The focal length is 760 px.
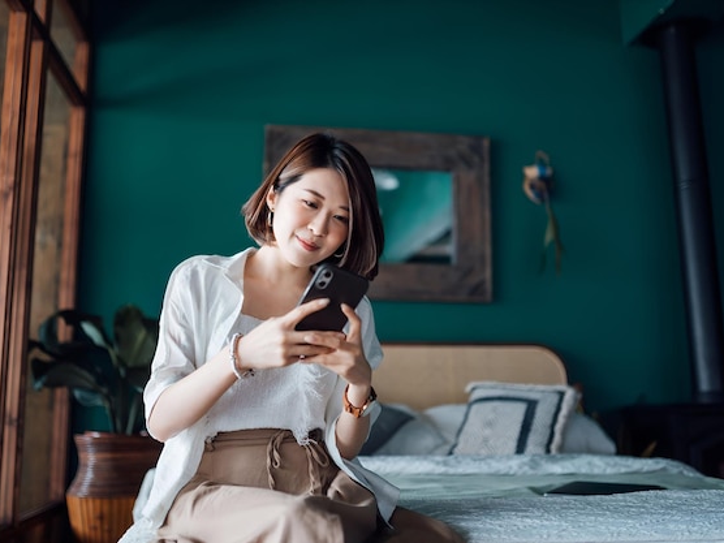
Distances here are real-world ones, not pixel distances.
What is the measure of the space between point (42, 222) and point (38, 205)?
0.32ft

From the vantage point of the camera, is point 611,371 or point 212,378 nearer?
point 212,378

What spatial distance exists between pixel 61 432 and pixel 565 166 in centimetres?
294

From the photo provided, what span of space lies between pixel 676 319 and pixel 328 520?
11.5 ft

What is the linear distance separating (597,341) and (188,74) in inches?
102

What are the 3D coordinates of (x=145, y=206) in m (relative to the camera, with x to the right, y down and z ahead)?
(-1.11, -0.33, 3.88)

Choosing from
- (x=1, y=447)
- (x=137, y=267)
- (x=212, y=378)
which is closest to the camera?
(x=212, y=378)

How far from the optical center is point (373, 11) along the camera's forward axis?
13.9 ft

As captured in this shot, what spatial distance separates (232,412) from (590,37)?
373cm

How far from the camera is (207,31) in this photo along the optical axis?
4.09 meters

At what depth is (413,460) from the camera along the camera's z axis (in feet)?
8.79

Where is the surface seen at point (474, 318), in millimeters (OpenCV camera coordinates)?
(589, 245, 3997)

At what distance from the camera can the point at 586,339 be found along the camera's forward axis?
4044 millimetres

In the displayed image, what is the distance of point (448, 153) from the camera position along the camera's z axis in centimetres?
409

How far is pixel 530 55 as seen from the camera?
14.2 ft

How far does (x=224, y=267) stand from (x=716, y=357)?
3.02m

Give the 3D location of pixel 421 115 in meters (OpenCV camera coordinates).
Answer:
(0.32, -0.85, 4.17)

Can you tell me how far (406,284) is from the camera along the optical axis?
3.95 metres

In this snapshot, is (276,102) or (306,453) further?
(276,102)

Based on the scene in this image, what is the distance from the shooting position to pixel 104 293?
3785mm

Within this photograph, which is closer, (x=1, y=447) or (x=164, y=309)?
(x=164, y=309)

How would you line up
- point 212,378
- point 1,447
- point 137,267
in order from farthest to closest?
1. point 137,267
2. point 1,447
3. point 212,378

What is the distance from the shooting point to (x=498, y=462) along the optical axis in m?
2.66
